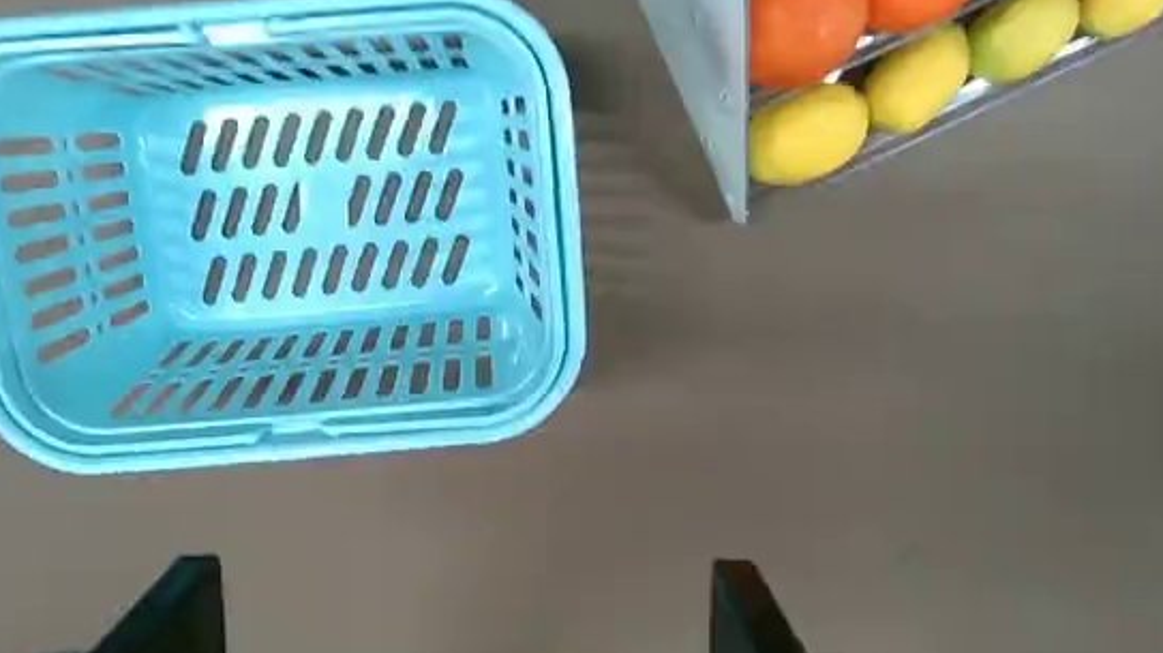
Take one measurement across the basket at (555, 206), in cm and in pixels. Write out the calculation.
Physical span ~ 23.3 cm
Edges: (232, 2), (271, 461)
Span in the image = sqrt((271 - 232)**2 + (461 - 2)**2) = 461 px
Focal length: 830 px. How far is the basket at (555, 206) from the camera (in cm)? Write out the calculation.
Distance = focal length * physical span / span in the image = 830 * 23.3 / 461 = 42.0 cm
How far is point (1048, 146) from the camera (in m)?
0.602
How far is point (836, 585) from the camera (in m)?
0.674
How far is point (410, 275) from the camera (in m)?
0.603
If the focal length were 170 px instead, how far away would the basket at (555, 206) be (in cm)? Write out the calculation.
Distance = focal length * physical span / span in the image = 170 * 23.3 / 461 = 8.6 cm
